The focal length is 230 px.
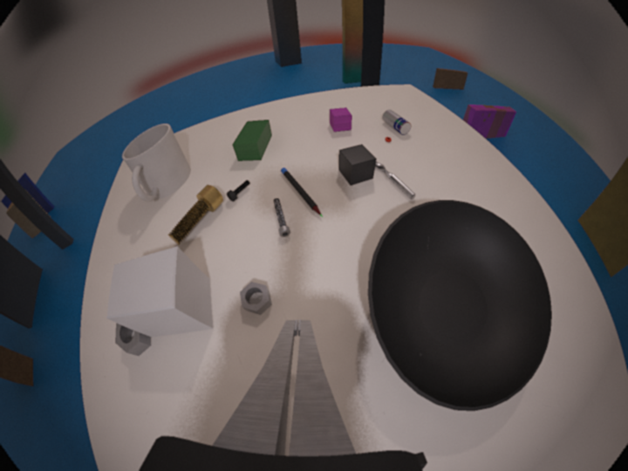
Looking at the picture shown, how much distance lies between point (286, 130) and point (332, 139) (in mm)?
86

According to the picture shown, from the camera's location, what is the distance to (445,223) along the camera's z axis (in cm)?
21.5

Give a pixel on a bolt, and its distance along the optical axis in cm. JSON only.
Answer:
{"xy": [283, 228], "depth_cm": 24.2}

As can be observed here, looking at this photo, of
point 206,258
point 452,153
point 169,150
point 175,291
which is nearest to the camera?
point 175,291

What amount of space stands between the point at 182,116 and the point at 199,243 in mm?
2454

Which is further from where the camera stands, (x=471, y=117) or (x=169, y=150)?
(x=471, y=117)

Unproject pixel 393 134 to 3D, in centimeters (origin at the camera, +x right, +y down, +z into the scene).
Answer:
(13.4, -16.9, 35.3)

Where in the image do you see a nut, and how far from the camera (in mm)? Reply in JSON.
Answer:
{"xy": [250, 292], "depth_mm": 210}

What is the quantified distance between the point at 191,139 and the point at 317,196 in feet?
1.008

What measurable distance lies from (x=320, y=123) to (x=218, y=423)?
1.446 feet

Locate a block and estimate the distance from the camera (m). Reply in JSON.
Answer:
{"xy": [357, 164], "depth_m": 0.261}

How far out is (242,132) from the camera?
32.4 cm

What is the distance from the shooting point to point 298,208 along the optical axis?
27.2cm

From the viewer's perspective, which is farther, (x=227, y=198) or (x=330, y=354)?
(x=227, y=198)

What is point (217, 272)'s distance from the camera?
0.230m

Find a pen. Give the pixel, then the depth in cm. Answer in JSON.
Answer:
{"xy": [301, 191], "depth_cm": 27.6}

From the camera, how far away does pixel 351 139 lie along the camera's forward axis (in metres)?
0.347

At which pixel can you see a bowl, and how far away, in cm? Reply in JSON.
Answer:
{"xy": [459, 304], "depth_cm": 19.0}

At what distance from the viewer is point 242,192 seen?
0.293 metres

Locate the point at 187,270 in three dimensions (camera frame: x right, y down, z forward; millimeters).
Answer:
(-108, 30, 177)

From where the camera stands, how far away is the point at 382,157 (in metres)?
0.318

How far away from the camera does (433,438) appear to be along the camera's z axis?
0.418 feet
